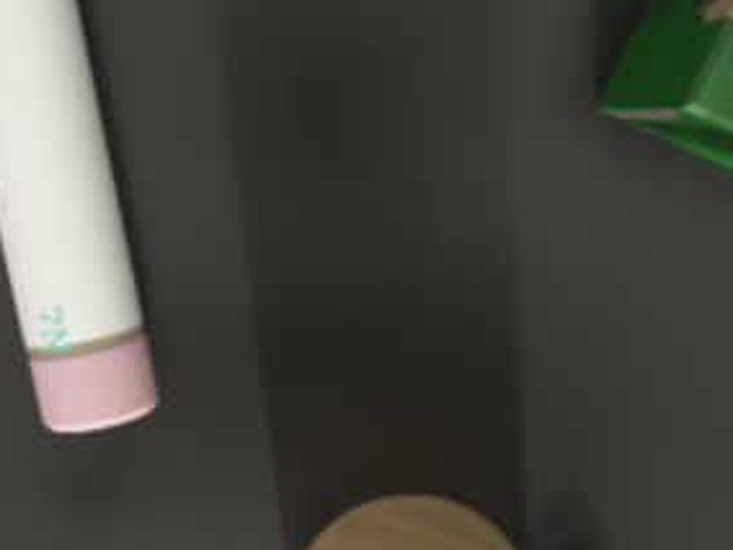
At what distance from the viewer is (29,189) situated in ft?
0.526

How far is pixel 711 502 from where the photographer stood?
0.186 m

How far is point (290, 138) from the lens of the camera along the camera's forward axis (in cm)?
17.7

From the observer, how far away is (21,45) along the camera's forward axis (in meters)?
0.158

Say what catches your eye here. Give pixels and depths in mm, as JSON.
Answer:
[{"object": "marker", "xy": [34, 107], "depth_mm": 159}]

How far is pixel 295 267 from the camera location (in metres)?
0.179

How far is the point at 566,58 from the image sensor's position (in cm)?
17.7

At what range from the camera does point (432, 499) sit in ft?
0.601
